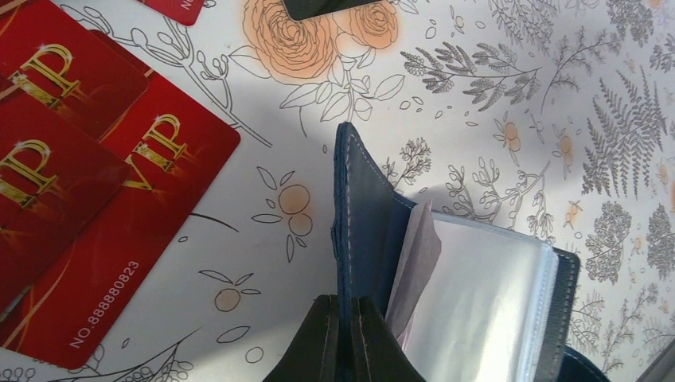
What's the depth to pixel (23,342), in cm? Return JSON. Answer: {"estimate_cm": 9.1}
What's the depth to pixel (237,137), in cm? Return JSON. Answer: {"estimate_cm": 12.1}
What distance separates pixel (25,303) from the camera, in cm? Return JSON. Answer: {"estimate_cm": 9.2}
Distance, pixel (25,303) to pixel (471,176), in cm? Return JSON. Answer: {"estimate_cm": 18.1}
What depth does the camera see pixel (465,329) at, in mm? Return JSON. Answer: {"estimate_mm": 127}
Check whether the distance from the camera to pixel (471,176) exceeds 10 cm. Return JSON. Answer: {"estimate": true}
